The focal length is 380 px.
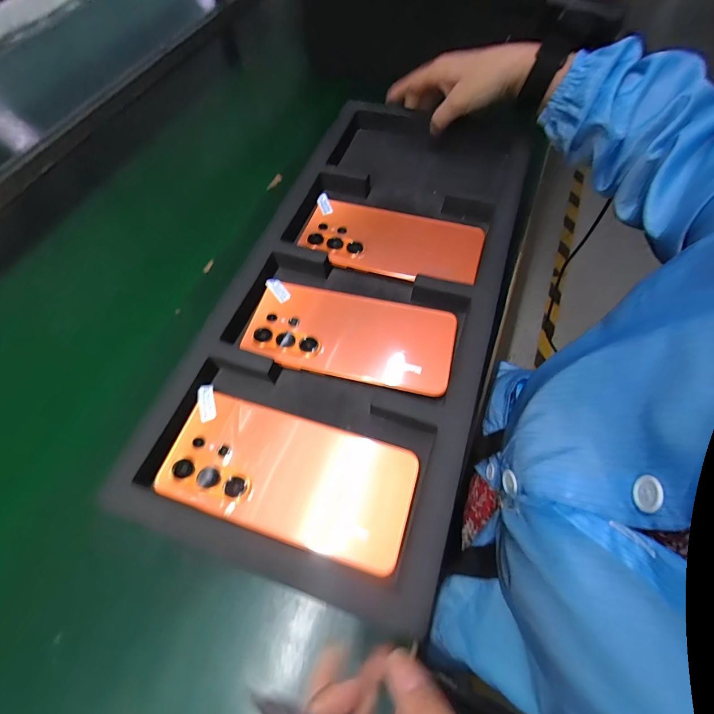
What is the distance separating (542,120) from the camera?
1.237 ft

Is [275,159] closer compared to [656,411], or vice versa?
[656,411]

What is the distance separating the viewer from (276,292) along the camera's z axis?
13.23 inches

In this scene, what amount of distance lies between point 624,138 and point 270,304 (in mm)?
345

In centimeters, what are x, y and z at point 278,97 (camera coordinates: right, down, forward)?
(-28.6, -94.0, 136.0)

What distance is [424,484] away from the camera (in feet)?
0.829

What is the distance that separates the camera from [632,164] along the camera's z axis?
34.6 centimetres

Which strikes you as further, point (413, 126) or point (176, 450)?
point (413, 126)

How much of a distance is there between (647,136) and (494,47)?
0.543ft

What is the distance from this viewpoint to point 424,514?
245mm

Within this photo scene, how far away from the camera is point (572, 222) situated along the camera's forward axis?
1542mm

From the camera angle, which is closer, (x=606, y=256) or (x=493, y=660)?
(x=493, y=660)

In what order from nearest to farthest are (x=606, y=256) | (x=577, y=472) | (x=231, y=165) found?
(x=577, y=472) → (x=606, y=256) → (x=231, y=165)

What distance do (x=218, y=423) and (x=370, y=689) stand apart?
0.186 meters

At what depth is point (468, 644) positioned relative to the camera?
414 millimetres

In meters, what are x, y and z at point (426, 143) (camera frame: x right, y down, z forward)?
(0.082, -0.251, 0.440)

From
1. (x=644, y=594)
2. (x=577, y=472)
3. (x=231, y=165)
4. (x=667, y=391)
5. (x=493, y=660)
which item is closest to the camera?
(x=644, y=594)

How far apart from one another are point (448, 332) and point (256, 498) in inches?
7.55

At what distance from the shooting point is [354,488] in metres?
0.254

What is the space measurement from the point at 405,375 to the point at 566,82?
1.036 ft

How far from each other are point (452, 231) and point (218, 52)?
4.679ft

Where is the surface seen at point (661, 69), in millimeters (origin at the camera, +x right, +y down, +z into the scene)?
(262, -248, 324)

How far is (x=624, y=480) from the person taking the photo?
23.1 cm
